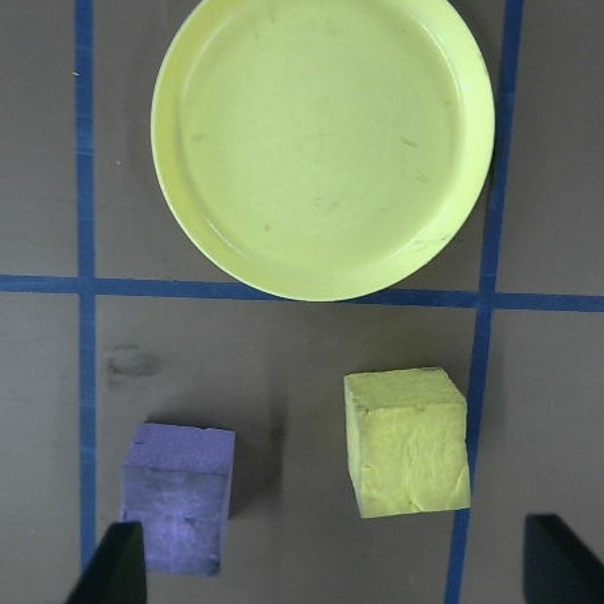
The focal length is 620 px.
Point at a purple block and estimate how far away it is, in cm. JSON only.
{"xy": [176, 497], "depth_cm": 33.4}
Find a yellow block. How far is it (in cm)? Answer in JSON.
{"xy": [408, 440], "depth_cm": 32.9}
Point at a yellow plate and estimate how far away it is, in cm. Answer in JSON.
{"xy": [322, 133], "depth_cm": 35.5}
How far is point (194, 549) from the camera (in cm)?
34.0
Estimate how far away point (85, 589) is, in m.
0.115
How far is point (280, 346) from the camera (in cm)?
38.0
